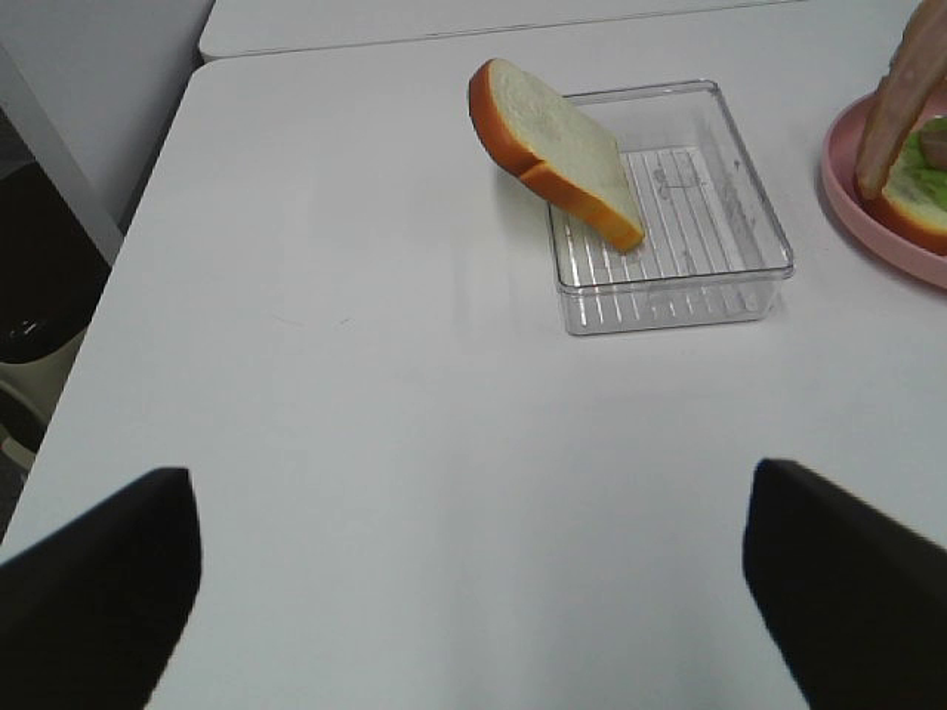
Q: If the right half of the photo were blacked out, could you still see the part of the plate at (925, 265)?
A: no
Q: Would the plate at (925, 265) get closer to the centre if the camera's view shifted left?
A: no
